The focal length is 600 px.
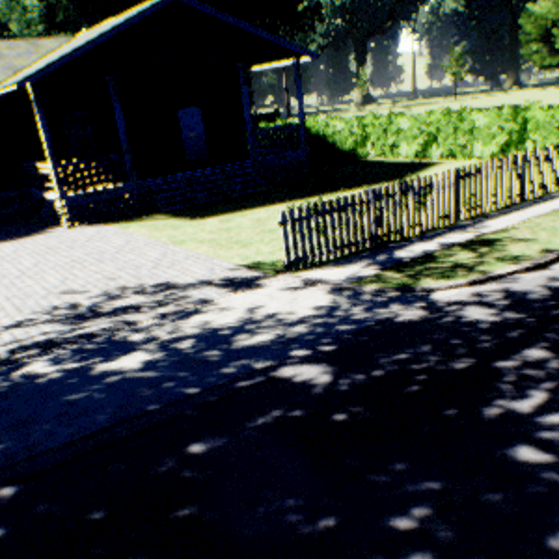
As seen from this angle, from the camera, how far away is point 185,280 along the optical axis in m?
12.7

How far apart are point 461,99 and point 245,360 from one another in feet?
245

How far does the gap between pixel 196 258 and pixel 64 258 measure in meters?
4.17

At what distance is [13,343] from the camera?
1018cm

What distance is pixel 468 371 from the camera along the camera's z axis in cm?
709

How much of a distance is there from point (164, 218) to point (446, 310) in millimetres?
12927

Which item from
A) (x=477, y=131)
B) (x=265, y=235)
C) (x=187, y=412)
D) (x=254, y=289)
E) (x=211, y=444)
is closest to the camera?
(x=211, y=444)

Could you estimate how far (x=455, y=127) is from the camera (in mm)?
25245

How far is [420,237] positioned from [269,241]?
386cm

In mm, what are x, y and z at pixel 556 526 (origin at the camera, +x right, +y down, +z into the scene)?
(2179, 1942, 4432)

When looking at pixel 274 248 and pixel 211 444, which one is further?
pixel 274 248

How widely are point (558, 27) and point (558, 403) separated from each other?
75053 millimetres

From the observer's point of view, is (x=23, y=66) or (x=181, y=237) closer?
(x=181, y=237)

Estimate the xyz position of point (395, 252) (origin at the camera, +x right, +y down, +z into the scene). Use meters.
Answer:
(2.40, -0.51, 12.34)

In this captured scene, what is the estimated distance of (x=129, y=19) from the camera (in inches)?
787

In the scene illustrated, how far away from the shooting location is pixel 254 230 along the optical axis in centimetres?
1670

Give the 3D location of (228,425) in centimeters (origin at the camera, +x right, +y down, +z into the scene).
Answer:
(-57, 166, 657)

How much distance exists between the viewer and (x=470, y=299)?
9460 mm

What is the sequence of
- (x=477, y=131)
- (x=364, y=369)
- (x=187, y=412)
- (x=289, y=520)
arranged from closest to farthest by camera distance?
(x=289, y=520)
(x=187, y=412)
(x=364, y=369)
(x=477, y=131)

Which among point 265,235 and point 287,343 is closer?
point 287,343

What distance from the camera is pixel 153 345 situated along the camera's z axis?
9133 millimetres

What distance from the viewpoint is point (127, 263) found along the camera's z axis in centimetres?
1474

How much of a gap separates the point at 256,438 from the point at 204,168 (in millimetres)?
18981
